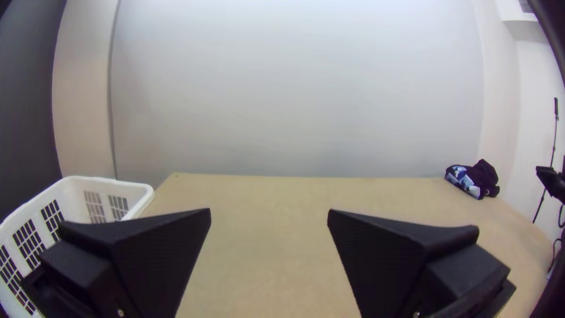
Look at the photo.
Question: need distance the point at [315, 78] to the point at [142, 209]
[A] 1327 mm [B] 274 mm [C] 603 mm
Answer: [C]

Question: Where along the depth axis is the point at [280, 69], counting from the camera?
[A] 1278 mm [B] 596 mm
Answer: [B]

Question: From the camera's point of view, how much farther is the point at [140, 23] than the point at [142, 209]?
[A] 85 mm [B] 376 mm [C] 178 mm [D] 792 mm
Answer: [C]

